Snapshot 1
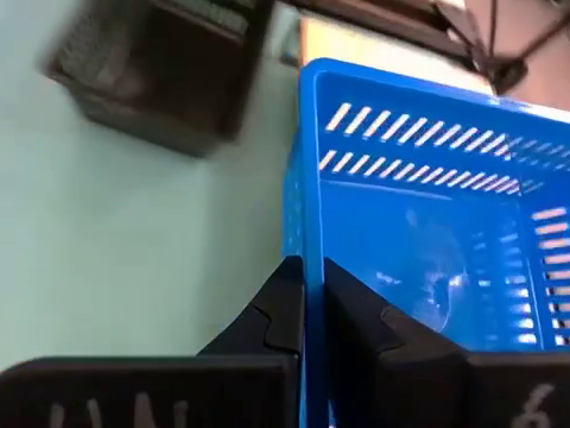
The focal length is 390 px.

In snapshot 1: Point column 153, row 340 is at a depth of 215 mm.
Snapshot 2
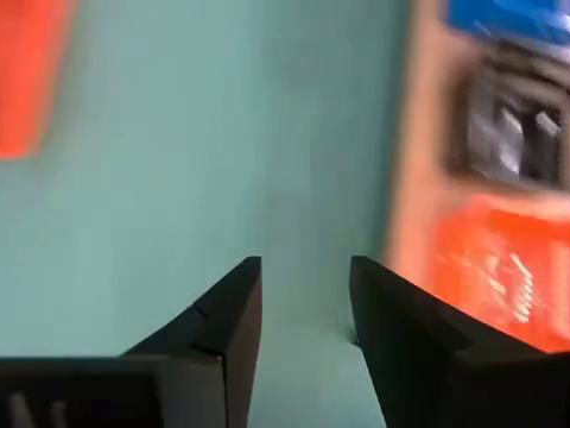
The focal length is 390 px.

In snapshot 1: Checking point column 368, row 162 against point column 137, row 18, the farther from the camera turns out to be point column 137, row 18.
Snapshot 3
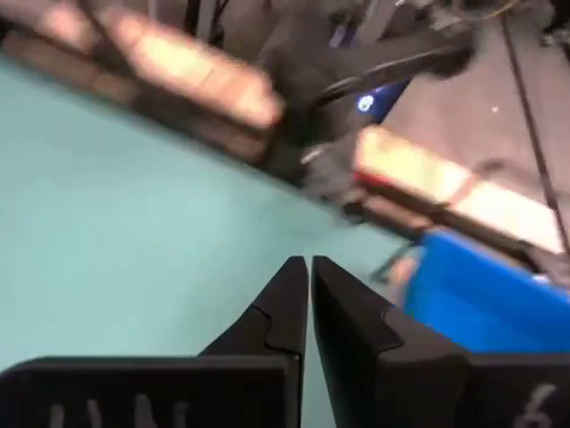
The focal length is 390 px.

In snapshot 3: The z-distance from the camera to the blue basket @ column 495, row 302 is 333 mm.
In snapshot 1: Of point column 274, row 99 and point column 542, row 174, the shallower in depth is point column 542, row 174.
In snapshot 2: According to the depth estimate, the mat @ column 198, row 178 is 307 mm from the camera.
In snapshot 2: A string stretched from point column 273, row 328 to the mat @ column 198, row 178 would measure 136 mm.
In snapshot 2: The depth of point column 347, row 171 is 346 mm.
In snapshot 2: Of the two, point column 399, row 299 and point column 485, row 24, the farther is point column 485, row 24.
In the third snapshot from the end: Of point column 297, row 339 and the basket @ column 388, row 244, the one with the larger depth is the basket @ column 388, row 244.
